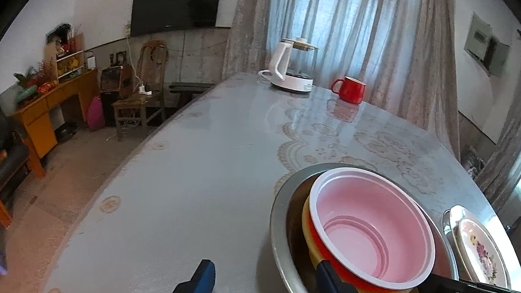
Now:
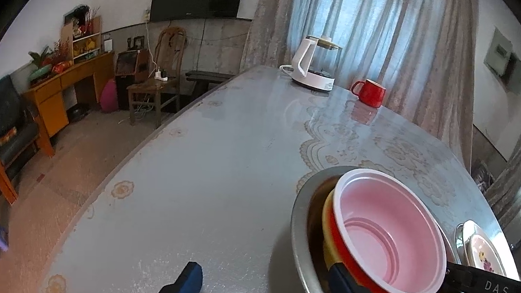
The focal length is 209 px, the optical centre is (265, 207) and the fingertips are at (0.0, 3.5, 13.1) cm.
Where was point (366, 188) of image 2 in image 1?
[346, 186]
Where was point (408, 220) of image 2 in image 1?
[393, 213]
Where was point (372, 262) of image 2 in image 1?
[359, 257]
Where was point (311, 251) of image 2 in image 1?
[292, 253]
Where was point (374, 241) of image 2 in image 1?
[360, 236]
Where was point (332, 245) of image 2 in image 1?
[313, 246]
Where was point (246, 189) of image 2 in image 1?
[226, 195]
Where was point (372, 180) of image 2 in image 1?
[352, 178]
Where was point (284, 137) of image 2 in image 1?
[264, 141]
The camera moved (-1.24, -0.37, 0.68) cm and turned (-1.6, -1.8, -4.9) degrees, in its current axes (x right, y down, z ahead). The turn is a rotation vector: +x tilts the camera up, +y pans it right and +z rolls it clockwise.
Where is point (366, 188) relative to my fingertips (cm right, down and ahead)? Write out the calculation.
In image 1: (346, 186)
Lens distortion: too large to triangulate
Estimated depth: about 17.0 cm
Right of the camera: about 9.0 cm
Down from the camera: about -1.7 cm
From the fingertips = (right, down, depth) - fingertips = (9.0, -1.7, 17.0) - (0.0, 3.5, 13.1) = (9.0, -5.2, 3.9) cm
Would closing now pinch that exact spot? no
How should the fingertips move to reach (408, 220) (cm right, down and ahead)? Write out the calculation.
In image 1: (393, 213)
Lens distortion: too large to triangulate
Estimated depth: about 16.4 cm
Right of the camera: about 13.6 cm
Down from the camera: about 1.2 cm
From the fingertips = (right, down, depth) - fingertips = (13.6, 1.2, 16.4) - (0.0, 3.5, 13.1) = (13.6, -2.3, 3.3) cm
Would closing now pinch that exact spot? no
